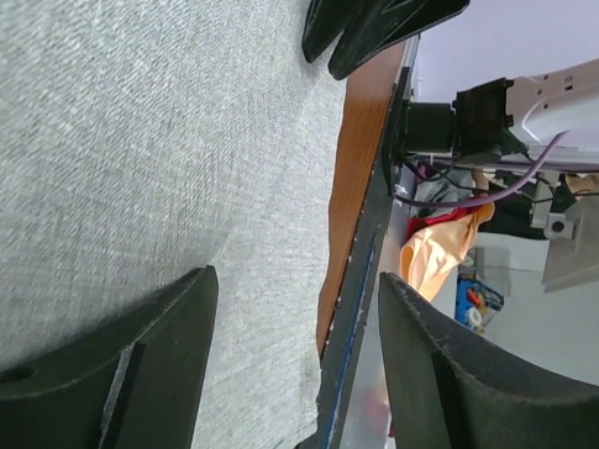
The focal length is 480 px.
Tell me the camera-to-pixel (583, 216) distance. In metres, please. 0.919 meters
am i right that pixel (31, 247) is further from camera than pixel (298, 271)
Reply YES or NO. NO
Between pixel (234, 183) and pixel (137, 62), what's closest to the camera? Pixel (137, 62)
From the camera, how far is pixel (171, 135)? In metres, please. 0.132 meters
